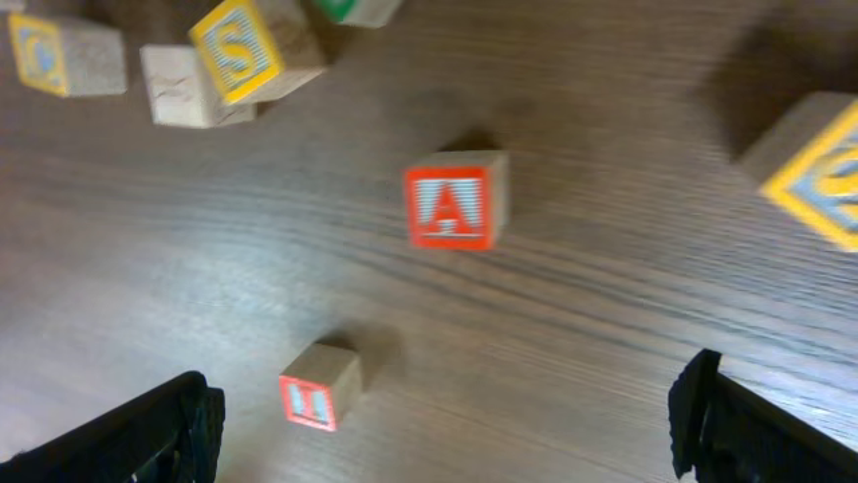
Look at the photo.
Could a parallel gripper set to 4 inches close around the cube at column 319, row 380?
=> Yes.
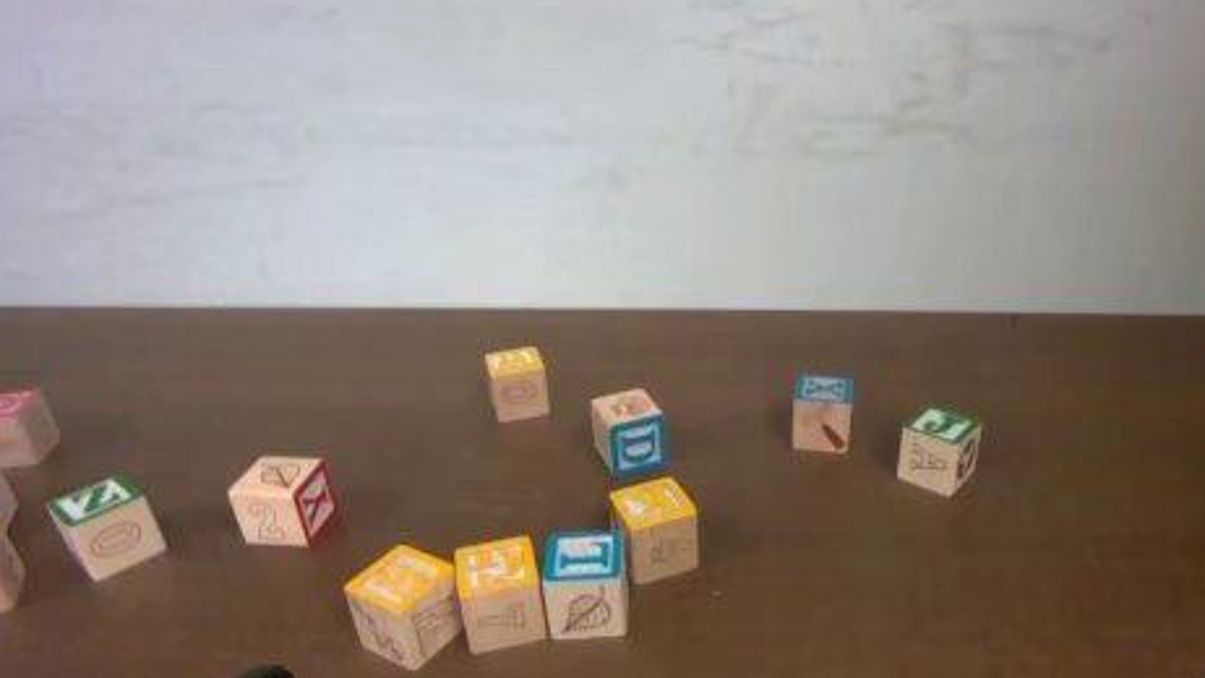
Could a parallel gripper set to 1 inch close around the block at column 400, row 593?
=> No.
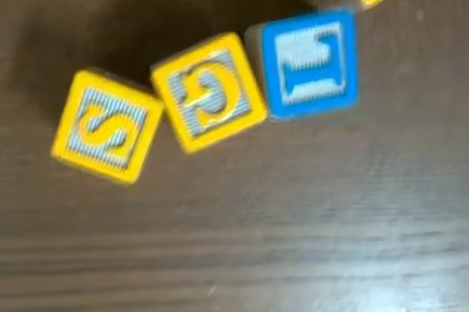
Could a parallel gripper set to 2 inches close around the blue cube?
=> Yes.
